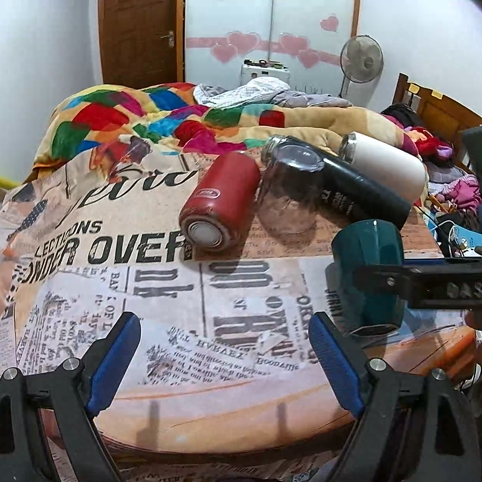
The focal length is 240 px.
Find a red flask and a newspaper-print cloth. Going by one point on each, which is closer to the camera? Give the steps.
Red flask: at (212, 218), depth ≈ 20.1 cm
Newspaper-print cloth: at (225, 375), depth ≈ 16.8 cm
Comparison: 16.8 < 20.1
Closer to the camera: newspaper-print cloth
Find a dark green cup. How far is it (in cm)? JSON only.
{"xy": [368, 241], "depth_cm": 16.3}
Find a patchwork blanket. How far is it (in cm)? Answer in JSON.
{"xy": [164, 117], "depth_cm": 74.2}
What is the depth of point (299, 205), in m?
0.240
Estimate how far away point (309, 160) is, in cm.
21.7
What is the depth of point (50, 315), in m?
0.191
